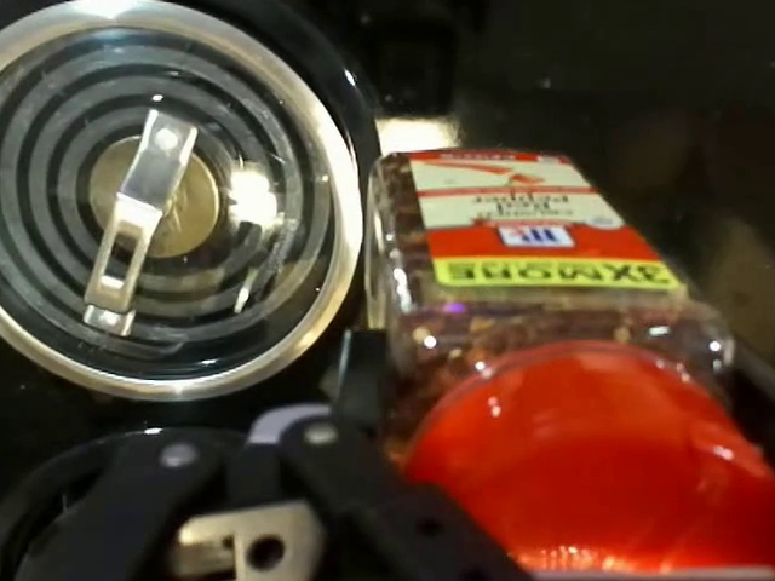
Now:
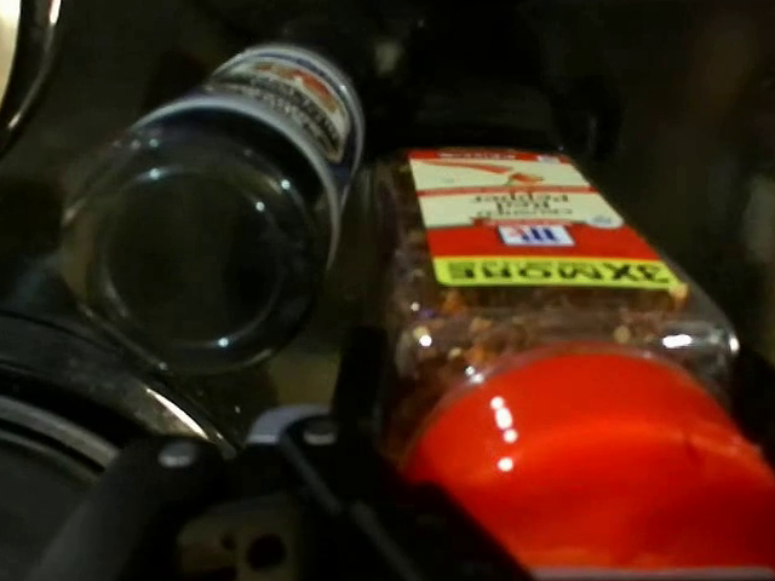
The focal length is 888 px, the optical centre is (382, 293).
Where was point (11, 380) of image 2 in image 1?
hidden
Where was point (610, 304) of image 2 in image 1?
moved
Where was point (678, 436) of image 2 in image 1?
moved
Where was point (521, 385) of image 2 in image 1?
moved
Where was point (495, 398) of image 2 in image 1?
moved
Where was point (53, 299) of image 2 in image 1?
hidden
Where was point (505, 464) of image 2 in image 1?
moved
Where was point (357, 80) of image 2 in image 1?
hidden
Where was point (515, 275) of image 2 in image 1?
moved
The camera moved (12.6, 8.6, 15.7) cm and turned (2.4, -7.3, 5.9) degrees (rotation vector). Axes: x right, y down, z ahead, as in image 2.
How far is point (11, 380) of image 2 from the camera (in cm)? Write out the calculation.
In image 1: hidden, so can't triangulate
Estimated depth ≈ 27.8 cm
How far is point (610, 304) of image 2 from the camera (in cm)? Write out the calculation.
In image 1: it moved, so can't triangulate
Estimated depth ≈ 14.8 cm
